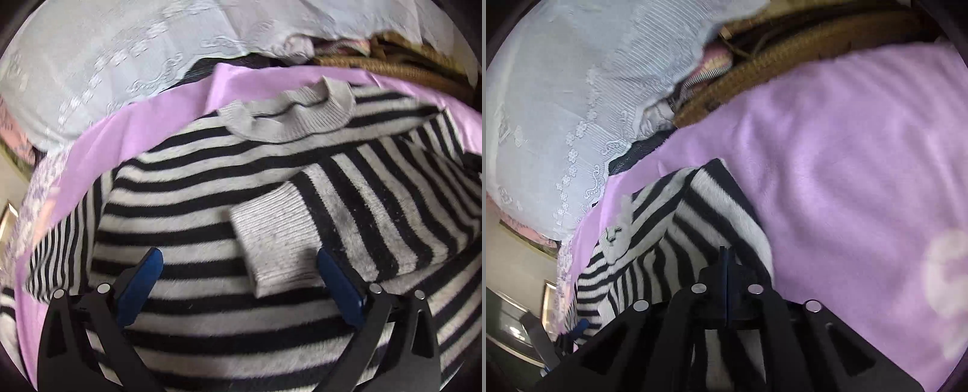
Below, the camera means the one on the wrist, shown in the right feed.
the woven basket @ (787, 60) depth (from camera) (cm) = 24.3
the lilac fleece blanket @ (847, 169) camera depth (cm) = 8.1
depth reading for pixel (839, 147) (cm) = 8.6
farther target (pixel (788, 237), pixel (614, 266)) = pixel (614, 266)
